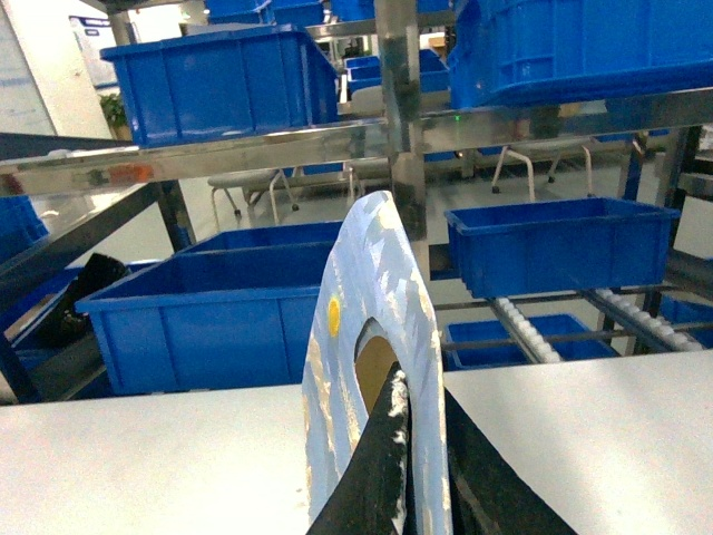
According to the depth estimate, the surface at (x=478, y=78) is 22.6 inches from the camera.
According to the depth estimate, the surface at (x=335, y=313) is 6.0 inches from the camera.
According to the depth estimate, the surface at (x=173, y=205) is 52.0 inches from the camera.
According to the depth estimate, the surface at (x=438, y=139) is 19.9 inches from the camera.
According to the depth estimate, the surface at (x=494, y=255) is 40.7 inches from the camera.
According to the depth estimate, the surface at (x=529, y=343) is 32.3 inches from the camera.
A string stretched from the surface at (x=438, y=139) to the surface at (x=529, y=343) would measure 18.7 inches.
